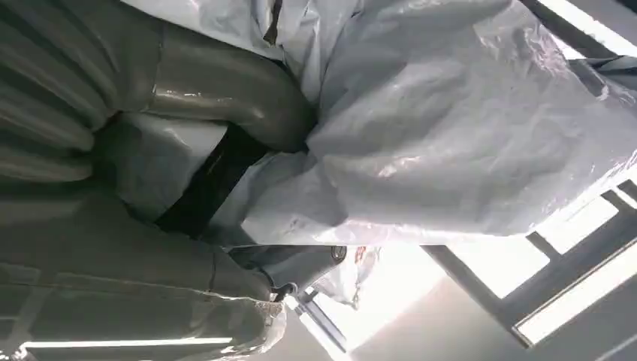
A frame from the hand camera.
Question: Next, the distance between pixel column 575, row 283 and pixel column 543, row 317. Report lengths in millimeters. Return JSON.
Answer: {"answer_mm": 315}

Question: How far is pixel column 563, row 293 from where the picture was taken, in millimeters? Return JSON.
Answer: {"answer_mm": 2164}

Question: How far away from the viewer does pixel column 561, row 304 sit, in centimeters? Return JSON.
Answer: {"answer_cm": 218.2}

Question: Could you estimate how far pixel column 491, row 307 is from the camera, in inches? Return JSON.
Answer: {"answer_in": 92.2}

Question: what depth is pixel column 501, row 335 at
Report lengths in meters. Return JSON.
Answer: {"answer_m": 2.309}

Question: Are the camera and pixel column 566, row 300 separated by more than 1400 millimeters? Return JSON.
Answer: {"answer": true}

